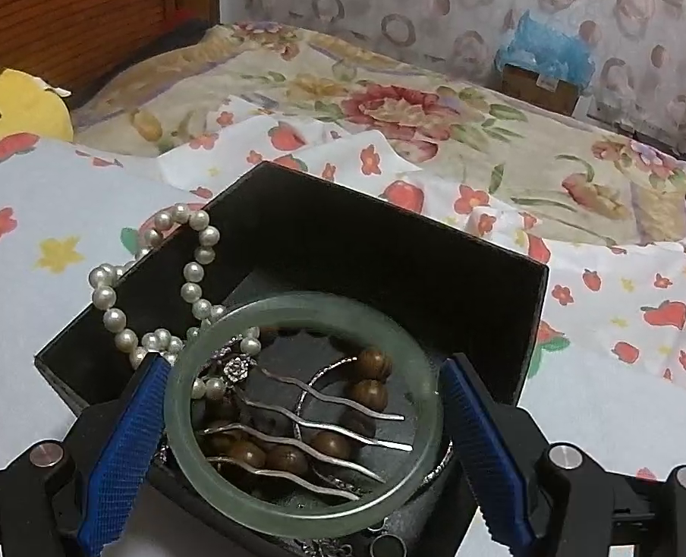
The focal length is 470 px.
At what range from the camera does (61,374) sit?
4.95 inches

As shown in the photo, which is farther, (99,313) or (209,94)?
(209,94)

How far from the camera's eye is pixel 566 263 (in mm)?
639

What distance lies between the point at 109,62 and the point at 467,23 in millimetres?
1394

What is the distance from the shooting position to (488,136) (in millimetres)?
965

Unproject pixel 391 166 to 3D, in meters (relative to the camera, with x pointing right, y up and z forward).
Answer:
(0.085, 0.193, 0.793)

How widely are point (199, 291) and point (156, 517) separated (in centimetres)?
8.8

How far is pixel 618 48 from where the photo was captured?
144.1 cm

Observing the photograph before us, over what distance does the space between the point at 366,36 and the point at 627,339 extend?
69.41 inches

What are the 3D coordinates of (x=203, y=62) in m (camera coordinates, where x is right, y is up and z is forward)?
(-0.325, 0.510, 0.989)

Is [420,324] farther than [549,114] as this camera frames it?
No

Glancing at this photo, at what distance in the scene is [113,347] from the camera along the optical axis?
0.145m

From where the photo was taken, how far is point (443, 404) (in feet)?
0.367

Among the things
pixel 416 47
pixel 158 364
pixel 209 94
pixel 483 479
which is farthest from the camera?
pixel 416 47

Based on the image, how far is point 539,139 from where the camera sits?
0.983m

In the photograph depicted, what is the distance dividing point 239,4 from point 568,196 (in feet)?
6.073

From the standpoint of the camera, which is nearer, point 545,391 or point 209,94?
point 545,391

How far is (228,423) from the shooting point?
0.505 feet

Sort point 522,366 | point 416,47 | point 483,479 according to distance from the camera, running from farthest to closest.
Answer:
point 416,47
point 522,366
point 483,479

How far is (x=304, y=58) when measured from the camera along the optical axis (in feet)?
3.677

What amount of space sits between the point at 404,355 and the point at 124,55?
1.159 meters

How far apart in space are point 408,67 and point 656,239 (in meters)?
0.780

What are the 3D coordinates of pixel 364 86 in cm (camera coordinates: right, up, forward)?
(5.8, 46.8, 108.1)
